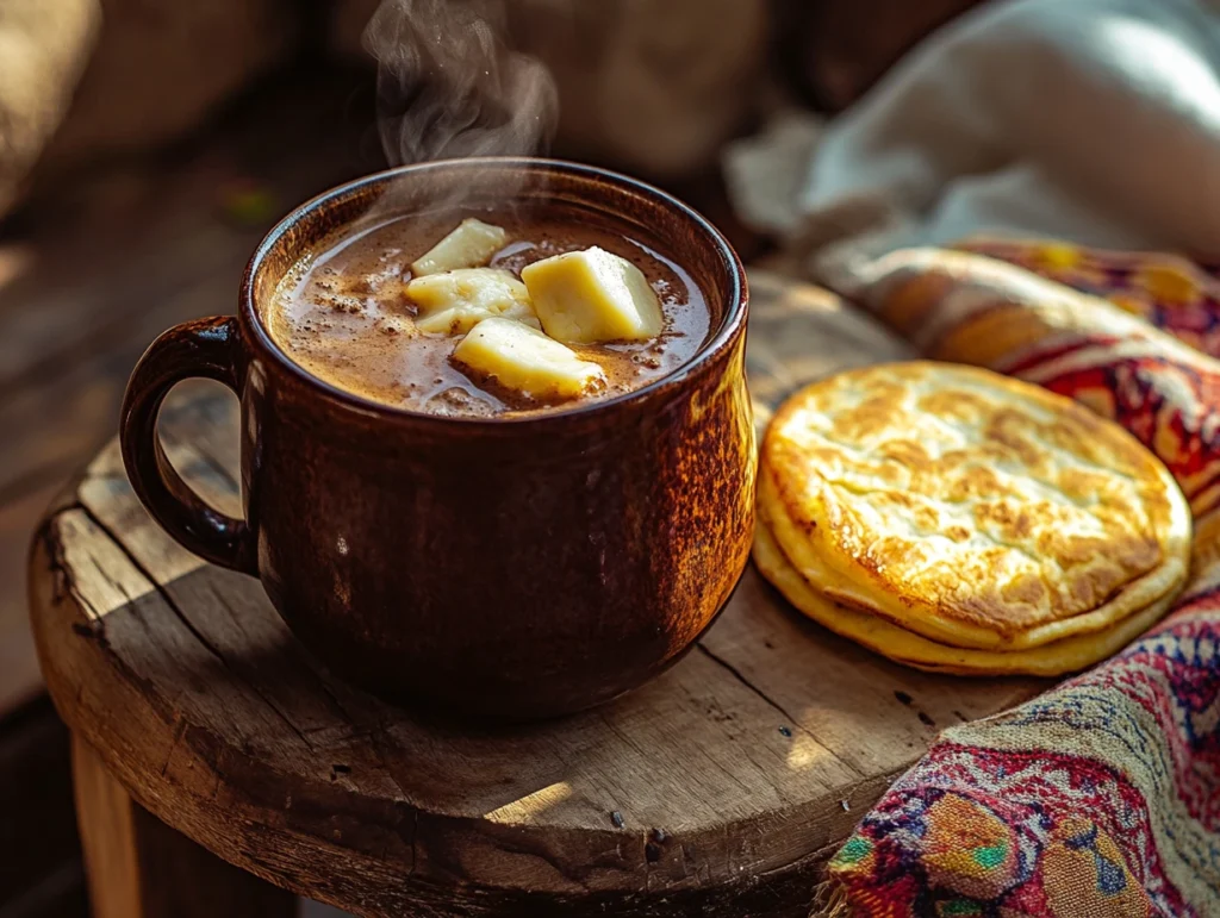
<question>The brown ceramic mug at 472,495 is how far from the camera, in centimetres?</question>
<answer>37.5 centimetres.</answer>
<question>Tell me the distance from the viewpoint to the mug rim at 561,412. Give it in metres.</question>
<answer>Roughly 0.369 metres.</answer>
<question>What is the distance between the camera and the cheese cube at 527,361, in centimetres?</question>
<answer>That's 38.8 centimetres.</answer>
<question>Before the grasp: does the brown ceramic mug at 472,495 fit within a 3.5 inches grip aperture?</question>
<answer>No.</answer>
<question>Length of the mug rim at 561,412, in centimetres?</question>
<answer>around 9.7 centimetres</answer>
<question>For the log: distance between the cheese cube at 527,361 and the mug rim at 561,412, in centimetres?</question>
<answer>It's about 2.3 centimetres.</answer>
